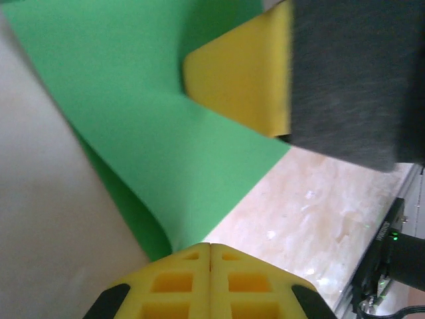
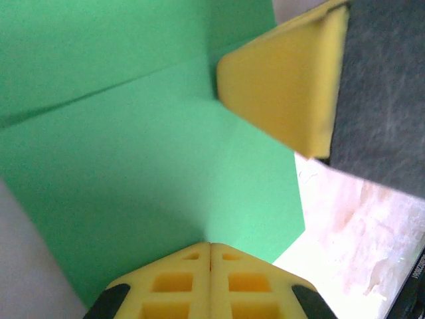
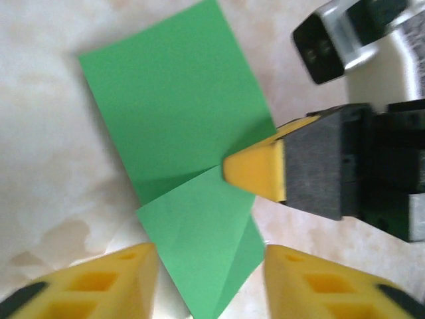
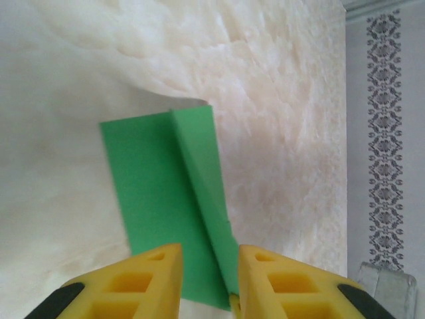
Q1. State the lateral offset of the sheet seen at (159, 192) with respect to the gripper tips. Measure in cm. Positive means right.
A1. -3.3

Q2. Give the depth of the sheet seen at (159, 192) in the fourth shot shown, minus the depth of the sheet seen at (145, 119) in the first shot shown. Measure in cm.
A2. 8.6

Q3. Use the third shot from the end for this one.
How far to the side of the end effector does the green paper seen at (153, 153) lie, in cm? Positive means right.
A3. -1.7

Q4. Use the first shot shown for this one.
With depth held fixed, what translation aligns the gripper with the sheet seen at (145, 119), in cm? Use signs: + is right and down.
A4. (-2.1, -4.7)

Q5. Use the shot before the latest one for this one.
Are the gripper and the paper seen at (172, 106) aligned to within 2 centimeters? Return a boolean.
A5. False

